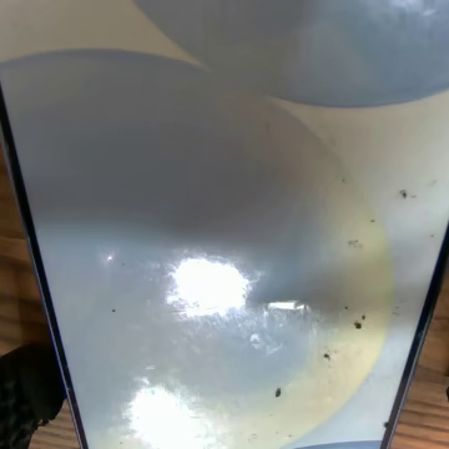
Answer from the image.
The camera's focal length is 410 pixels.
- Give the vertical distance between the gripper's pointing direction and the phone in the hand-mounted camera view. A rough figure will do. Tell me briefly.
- 2 inches up in the wrist view.
